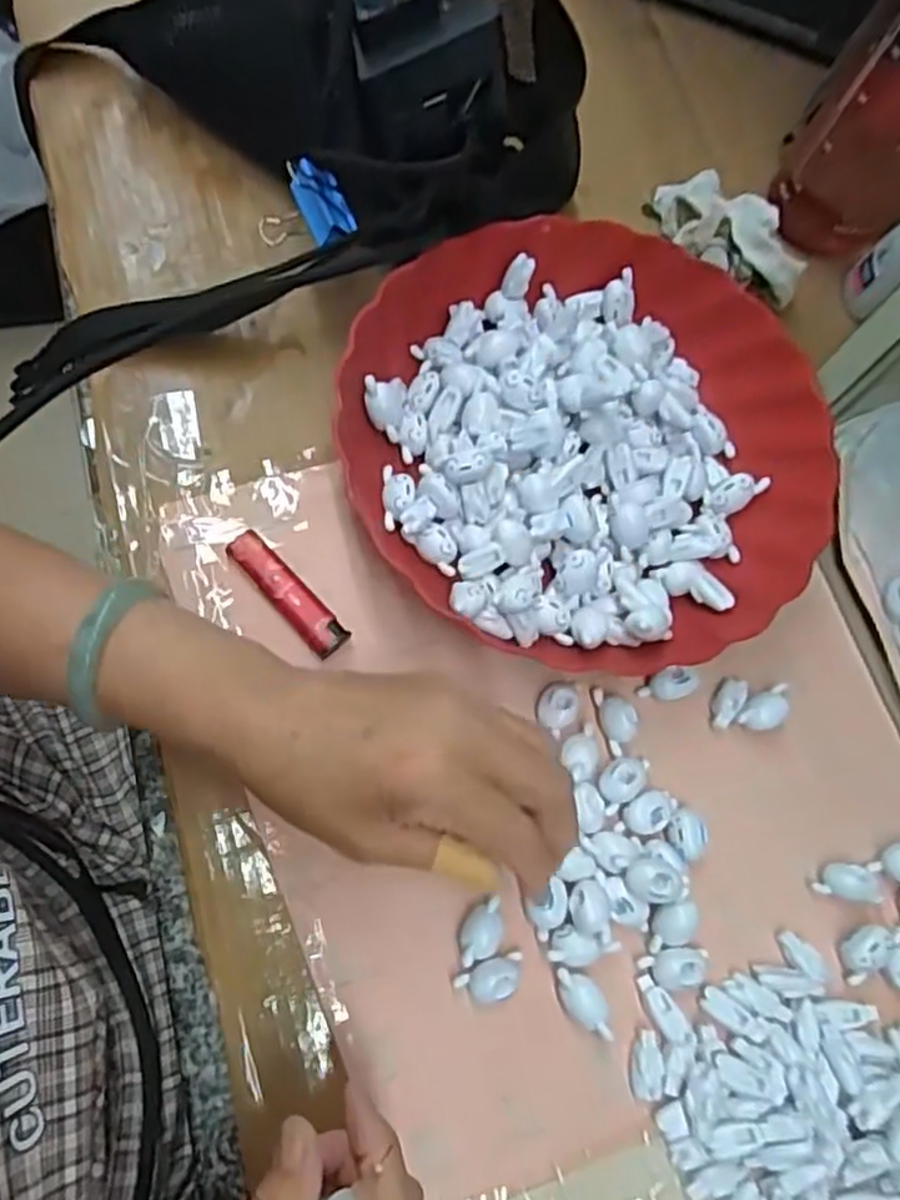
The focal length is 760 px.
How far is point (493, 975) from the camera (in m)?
0.331
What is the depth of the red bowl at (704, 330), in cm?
38.8
